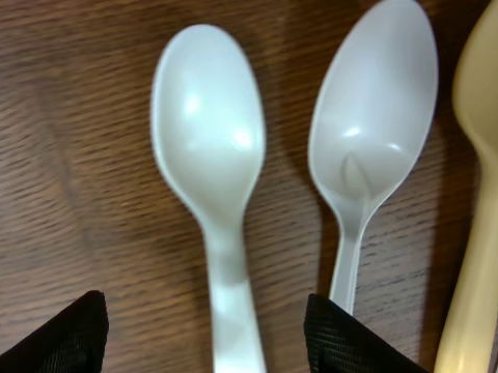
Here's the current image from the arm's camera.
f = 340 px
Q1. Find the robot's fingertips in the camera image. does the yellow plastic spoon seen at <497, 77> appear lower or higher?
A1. Higher.

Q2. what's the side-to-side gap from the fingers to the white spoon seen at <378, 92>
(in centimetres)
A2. Right: 4.9 centimetres.

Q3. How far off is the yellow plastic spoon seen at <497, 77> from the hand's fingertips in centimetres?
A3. Around 11.3 centimetres.

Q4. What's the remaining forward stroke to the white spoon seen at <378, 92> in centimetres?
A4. Around 2.7 centimetres.

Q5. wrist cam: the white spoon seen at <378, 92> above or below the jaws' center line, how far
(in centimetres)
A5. Up: 5.5 centimetres.

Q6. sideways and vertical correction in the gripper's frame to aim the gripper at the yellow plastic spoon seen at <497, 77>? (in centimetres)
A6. Right: 8.9 centimetres / up: 5.9 centimetres.

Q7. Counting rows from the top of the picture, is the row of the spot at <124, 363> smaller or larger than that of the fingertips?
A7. Larger.

